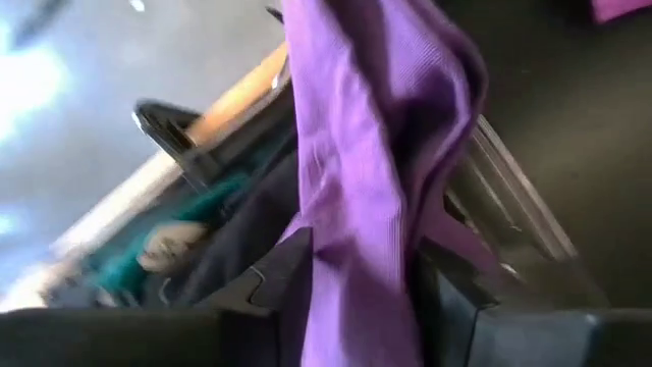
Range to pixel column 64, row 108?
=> Close to 138.2 cm.
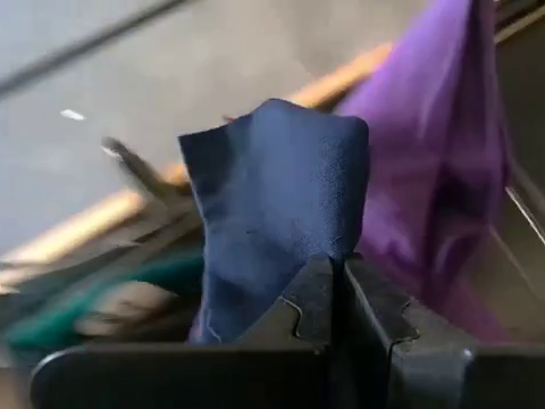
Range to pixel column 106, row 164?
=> Close to 137.4 cm.
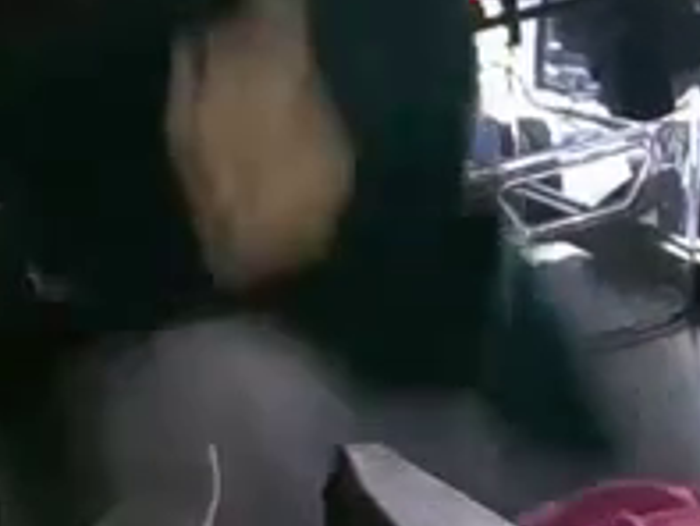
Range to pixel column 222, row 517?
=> Close to 48.8 cm.
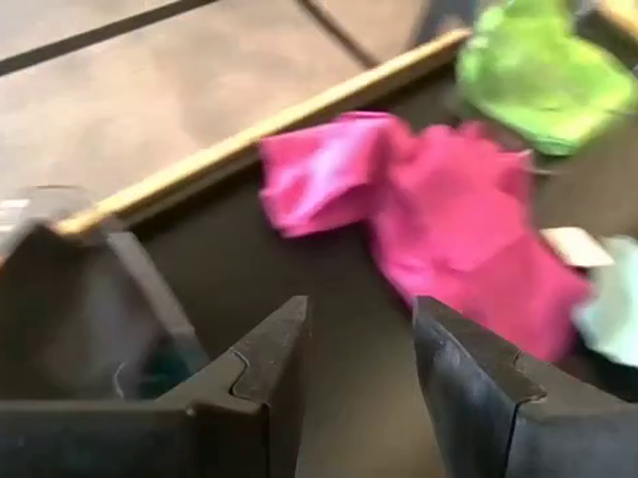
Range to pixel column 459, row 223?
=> Close to 35.7 cm.
